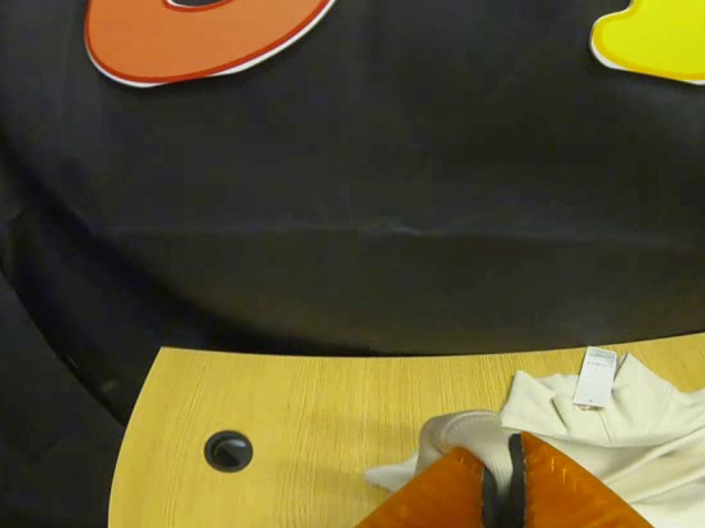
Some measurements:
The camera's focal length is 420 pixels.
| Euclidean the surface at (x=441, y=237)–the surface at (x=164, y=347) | 16.4 inches. |
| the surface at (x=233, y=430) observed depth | 14.9 inches. |
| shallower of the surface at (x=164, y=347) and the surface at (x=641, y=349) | The surface at (x=641, y=349). |
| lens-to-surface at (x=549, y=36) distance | 8.4 inches. |
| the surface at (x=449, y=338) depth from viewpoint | 16.3 inches. |
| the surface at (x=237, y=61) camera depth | 10.9 inches. |
